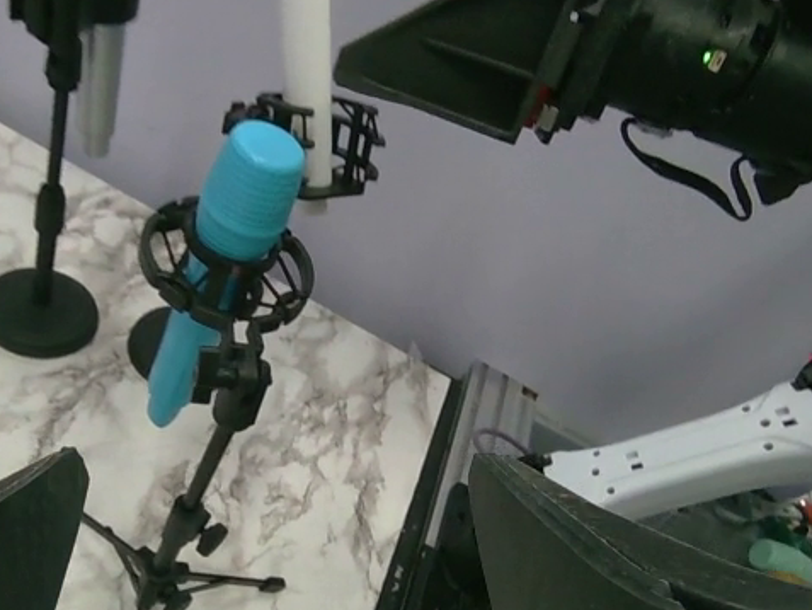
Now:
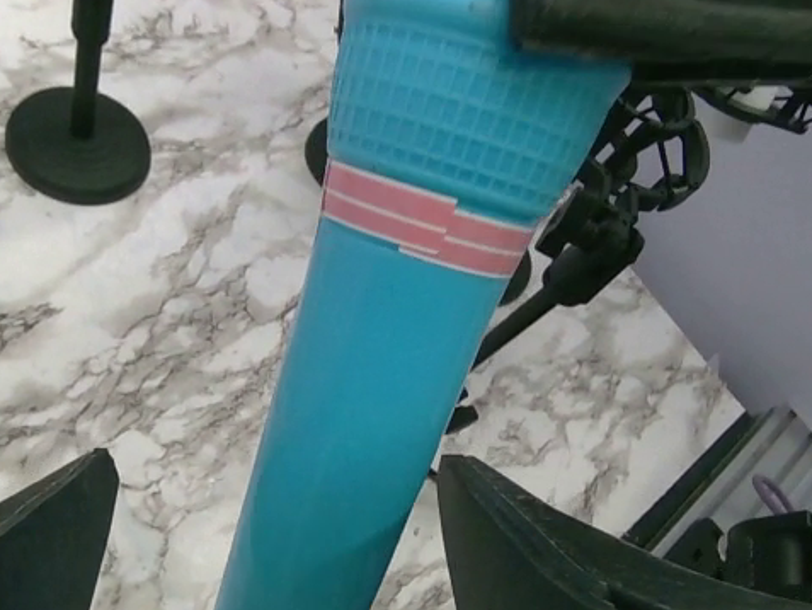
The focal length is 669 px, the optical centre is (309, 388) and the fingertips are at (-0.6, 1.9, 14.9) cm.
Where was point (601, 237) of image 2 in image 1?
[237, 375]
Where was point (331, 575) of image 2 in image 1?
out of view
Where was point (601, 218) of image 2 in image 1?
[232, 359]
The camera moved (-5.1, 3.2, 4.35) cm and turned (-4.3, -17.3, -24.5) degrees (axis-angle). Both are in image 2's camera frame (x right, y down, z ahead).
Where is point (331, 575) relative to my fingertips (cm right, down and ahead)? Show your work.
In image 1: out of view, so can't triangulate
Depth ≈ 12.9 cm
Right of the camera = (x - centre x) * depth / focal length = (331 - 309) * 12.9 / 669 = 0.4 cm
Down from the camera = (y - centre y) * depth / focal length = (575 - 388) * 12.9 / 669 = 3.6 cm
Offset = (right, down, depth) - fingertips = (0.4, 3.6, 12.9) - (-0.6, 1.9, 14.9) = (1.0, 1.7, -2.0) cm
Between the fingers? maybe
